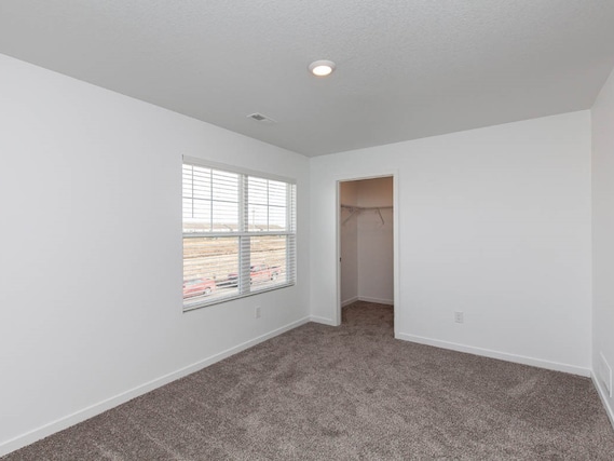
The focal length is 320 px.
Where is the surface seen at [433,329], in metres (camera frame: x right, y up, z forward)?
(1.48, -1.17, 3.83)

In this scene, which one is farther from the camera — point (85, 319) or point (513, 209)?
point (513, 209)

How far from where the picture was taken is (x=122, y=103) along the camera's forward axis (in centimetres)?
252

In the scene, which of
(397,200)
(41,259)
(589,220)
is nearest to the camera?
(41,259)

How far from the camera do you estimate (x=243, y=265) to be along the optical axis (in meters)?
3.67

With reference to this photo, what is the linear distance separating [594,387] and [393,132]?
2.93 metres

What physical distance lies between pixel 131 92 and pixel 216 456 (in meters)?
2.65

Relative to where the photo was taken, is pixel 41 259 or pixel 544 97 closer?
pixel 41 259

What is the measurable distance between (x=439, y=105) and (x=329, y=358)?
266cm

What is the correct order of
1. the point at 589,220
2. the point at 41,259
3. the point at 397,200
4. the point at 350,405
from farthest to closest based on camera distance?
the point at 397,200, the point at 589,220, the point at 350,405, the point at 41,259

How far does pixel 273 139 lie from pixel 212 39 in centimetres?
200

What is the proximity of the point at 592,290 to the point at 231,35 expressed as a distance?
3.60m

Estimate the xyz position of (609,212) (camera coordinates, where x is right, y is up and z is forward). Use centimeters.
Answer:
(219, 13, 242)

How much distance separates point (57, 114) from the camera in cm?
216

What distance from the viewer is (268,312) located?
13.1 feet

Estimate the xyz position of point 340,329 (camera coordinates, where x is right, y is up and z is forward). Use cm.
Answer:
(45, -135, 437)

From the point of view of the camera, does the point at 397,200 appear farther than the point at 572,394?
Yes

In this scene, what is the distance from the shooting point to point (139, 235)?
2.64 metres

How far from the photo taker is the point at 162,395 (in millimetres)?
2602

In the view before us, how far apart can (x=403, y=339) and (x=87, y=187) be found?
366cm

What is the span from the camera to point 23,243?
2.00 m

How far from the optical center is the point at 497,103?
2.81 m

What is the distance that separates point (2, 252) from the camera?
1918mm
